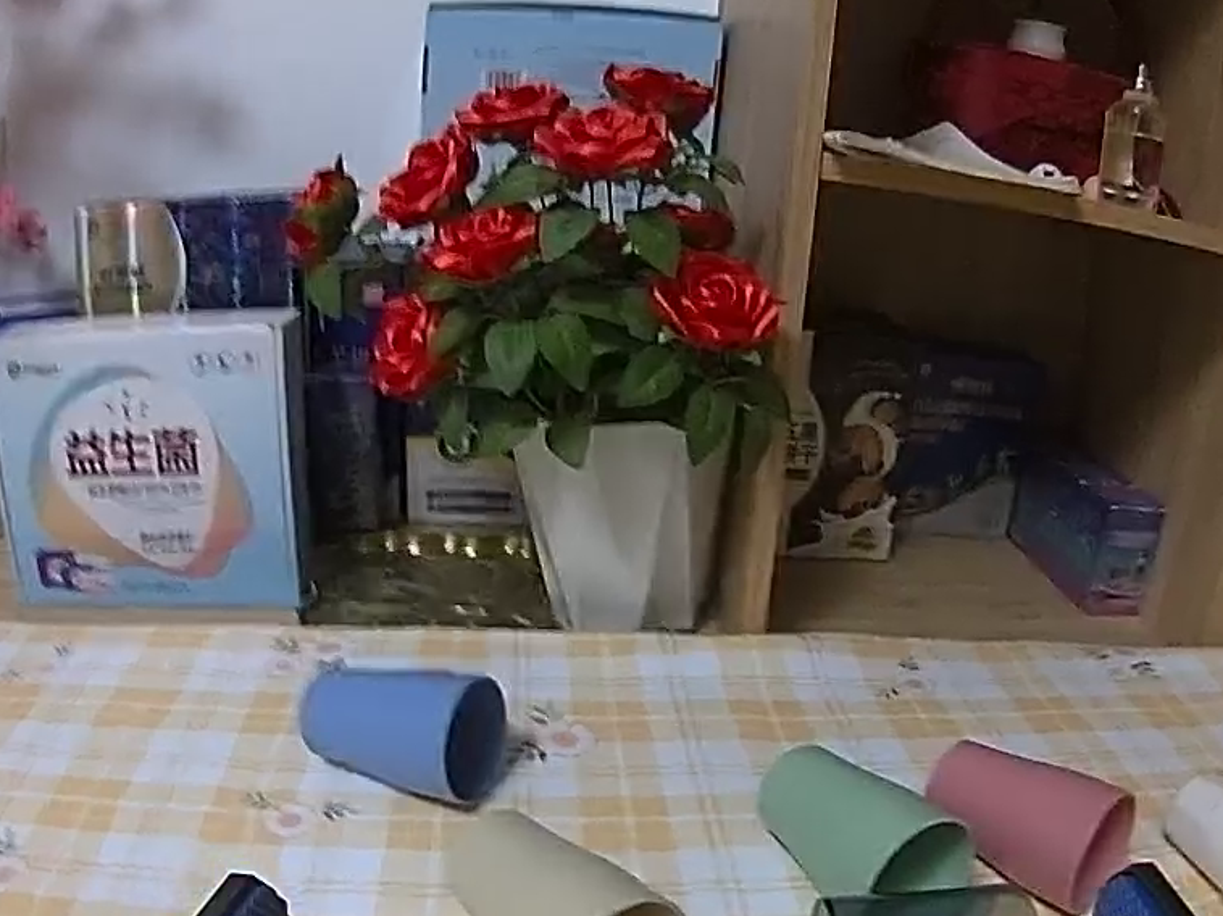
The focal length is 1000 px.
What distance is the beige cup at pixel (552, 899) from the camera at?
A. 389 millimeters
B. 107 millimeters
C. 204 millimeters
A.
Judging by the image, how wide do you think the slate-blue cup at pixel (418, 731) is?
A. 64 millimeters
B. 30 millimeters
A.
Give the true size of the slate-blue cup at pixel (418, 731) along its longest axis.
A. 118 millimeters
B. 29 millimeters
C. 59 millimeters
A.
